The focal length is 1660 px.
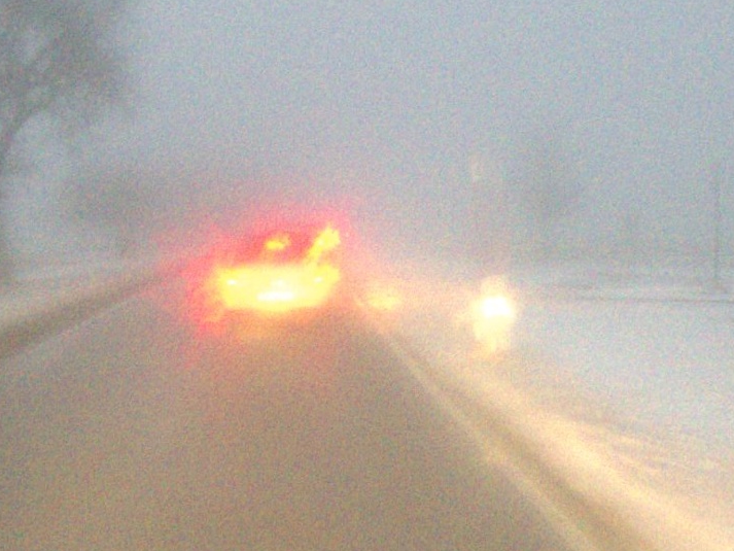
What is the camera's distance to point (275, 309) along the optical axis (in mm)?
23943

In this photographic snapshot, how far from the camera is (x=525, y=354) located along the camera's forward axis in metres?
18.9

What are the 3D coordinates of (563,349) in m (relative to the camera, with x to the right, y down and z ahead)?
(2.46, 0.88, 20.93)

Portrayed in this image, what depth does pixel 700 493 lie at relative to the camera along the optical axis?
9.64 metres

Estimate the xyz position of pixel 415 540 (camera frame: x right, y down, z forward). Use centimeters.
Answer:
(24, 126, 834)

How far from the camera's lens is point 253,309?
2403 centimetres

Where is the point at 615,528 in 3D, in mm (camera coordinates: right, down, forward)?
(1307, 1274, 8877)

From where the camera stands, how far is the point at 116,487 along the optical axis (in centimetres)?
981

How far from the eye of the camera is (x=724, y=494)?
379 inches

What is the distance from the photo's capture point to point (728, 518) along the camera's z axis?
347 inches

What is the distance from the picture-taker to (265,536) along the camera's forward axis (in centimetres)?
832

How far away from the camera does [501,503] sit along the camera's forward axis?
30.8 ft
